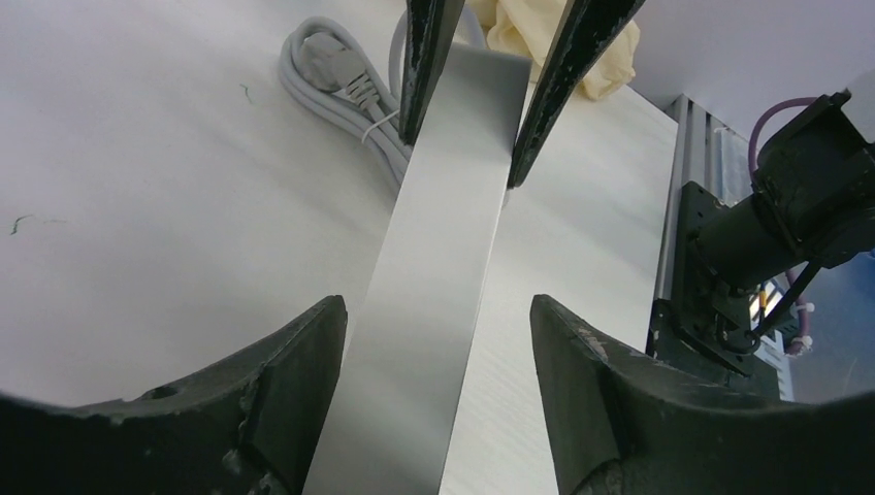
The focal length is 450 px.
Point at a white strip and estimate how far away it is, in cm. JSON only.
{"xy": [384, 440], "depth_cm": 10.4}
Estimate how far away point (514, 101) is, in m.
0.147
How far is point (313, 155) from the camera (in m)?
0.271
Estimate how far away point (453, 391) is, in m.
0.109
